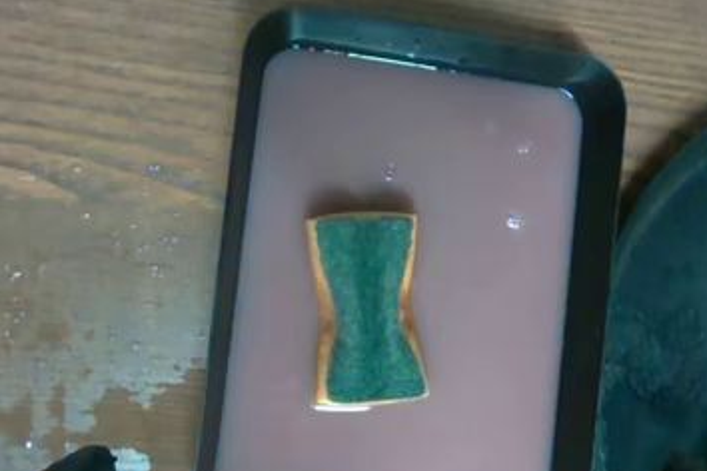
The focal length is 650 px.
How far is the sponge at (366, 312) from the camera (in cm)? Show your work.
Real size ~ 9.2 cm
Edge pixels: (362, 214), (371, 404)
Size in the image = sqrt((371 - 362)**2 + (404 - 214)**2) = 190 px
Distance = focal length * real size / size in the image = 650 * 9.2 / 190 = 31.5 cm
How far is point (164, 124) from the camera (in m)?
0.324
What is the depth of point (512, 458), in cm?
34.3
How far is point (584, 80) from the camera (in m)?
0.341
